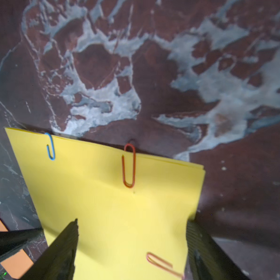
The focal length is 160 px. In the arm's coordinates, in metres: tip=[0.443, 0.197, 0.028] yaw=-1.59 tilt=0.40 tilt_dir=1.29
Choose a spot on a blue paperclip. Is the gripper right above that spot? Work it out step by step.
Blue paperclip: at (50, 149)
Going straight down, the gripper lands at: (139, 212)
Gap right in the picture ~ -0.074 m
Gap up in the picture ~ 0.031 m
Picture right, in the arm's axes = (cos(yaw), sin(yaw)) = (cos(-1.59), sin(-1.59)) = (-0.019, -1.000)
Picture up, in the arm's axes = (-sin(yaw), cos(yaw)) = (1.000, -0.019)
Move = gap right * picture right + gap up * picture up = -0.074 * (-0.019, -1.000) + 0.031 * (1.000, -0.019) = (0.032, 0.073) m
Goal = tip + move = (0.443, 0.197) + (0.032, 0.073) = (0.475, 0.270) m
Distance to move = sqrt(0.032**2 + 0.073**2) = 0.080 m
Lined up (within 0.02 m)? 0.080 >= 0.02, so no
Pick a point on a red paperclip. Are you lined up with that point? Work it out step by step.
Red paperclip: at (129, 166)
Going straight down, the gripper lands at: (139, 212)
Gap right in the picture ~ -0.008 m
Gap up in the picture ~ 0.032 m
Picture right, in the arm's axes = (cos(yaw), sin(yaw)) = (cos(-1.59), sin(-1.59)) = (-0.019, -1.000)
Picture up, in the arm's axes = (-sin(yaw), cos(yaw)) = (1.000, -0.019)
Move = gap right * picture right + gap up * picture up = -0.008 * (-0.019, -1.000) + 0.032 * (1.000, -0.019) = (0.032, 0.007) m
Goal = tip + move = (0.443, 0.197) + (0.032, 0.007) = (0.475, 0.204) m
Distance to move = sqrt(0.032**2 + 0.007**2) = 0.033 m
Lined up (within 0.02 m)? 0.033 >= 0.02, so no
